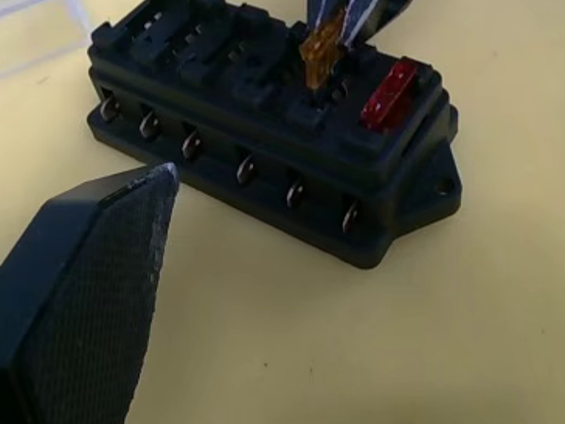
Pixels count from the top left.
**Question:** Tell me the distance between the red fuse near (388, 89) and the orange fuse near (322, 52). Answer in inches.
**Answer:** Estimated: 0.7 inches.

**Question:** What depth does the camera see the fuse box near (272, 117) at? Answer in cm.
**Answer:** Roughly 14.0 centimeters from the viewpoint.

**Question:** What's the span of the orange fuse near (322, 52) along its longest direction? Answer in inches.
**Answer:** Maybe 0.7 inches.

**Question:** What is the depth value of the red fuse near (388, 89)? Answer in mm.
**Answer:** Estimated at 134 millimeters.

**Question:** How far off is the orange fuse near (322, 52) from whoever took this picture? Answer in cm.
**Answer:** I'd say 13.0 centimeters.

